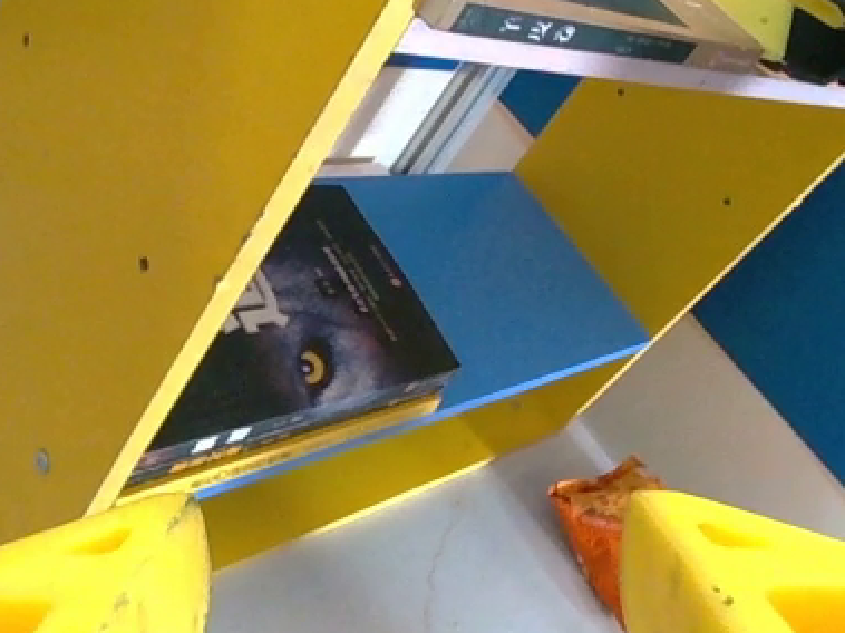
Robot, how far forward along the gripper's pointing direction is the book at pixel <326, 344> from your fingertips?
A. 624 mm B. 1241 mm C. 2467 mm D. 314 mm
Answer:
D.
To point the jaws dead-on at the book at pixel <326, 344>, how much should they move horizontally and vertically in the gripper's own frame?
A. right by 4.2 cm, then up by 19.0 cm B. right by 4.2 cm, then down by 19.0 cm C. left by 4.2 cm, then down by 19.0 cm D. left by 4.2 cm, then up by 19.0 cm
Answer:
C.
